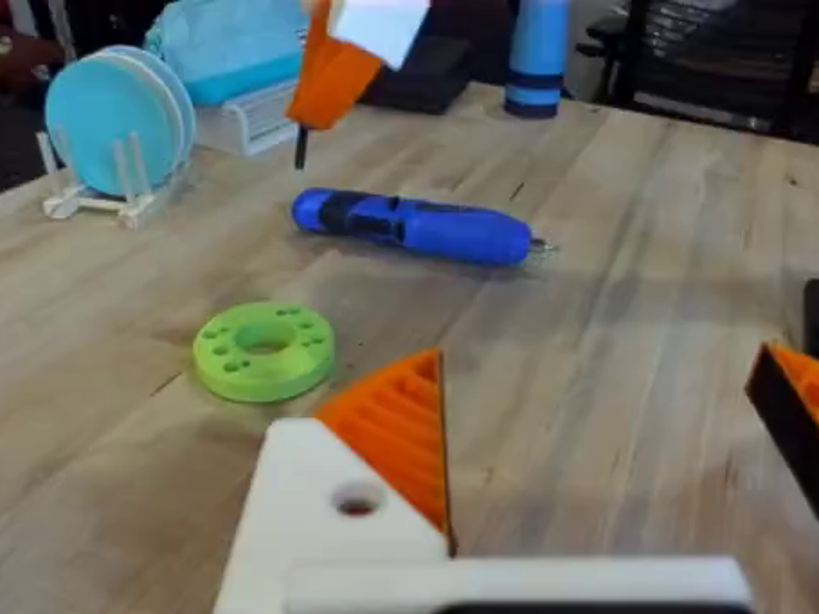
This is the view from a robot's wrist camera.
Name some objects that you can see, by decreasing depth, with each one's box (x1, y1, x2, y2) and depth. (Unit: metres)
blue bottle: [504, 0, 569, 119], 0.823 m
white dish rack: [196, 79, 295, 157], 0.715 m
light blue bag: [144, 0, 308, 104], 0.683 m
white dish rack: [36, 130, 187, 229], 0.584 m
light blue plate: [104, 45, 196, 162], 0.583 m
light blue plate: [45, 58, 178, 194], 0.570 m
blue electric screwdriver: [292, 189, 551, 265], 0.531 m
green plastic disc: [193, 302, 335, 403], 0.444 m

